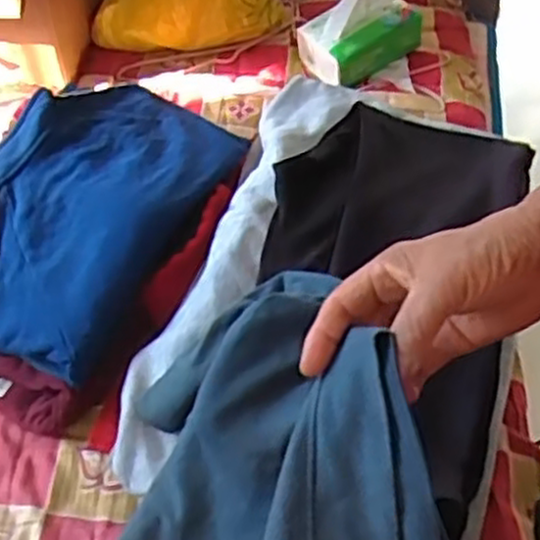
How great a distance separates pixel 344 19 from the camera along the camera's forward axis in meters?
1.005

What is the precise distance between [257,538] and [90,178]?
378mm

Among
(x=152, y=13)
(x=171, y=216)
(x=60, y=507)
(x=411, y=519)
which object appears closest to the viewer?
(x=411, y=519)

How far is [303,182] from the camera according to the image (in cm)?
79.7

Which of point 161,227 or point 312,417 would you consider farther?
point 161,227

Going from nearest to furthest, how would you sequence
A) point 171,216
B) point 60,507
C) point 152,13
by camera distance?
point 60,507 < point 171,216 < point 152,13

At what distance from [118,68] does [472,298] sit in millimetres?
787

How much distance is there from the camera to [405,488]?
0.440 m

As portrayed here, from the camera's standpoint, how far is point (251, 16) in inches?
42.01

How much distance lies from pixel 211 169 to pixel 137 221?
0.405 ft

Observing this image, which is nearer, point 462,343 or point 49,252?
point 462,343

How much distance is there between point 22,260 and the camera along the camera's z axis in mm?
732

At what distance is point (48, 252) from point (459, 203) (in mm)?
410

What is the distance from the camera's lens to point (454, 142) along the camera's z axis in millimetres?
860

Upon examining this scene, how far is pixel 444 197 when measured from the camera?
79.0 centimetres

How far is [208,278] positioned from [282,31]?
555 mm

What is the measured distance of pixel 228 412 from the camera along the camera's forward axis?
0.619 m

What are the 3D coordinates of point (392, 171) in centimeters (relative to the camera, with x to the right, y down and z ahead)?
(12.4, -10.0, 79.2)

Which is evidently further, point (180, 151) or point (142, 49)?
point (142, 49)

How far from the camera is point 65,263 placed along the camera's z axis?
72.3 cm

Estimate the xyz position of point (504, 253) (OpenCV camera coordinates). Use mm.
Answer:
(121, -9, 412)

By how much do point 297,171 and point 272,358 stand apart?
248mm

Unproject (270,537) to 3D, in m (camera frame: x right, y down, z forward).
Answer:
(-0.001, 0.147, 0.449)
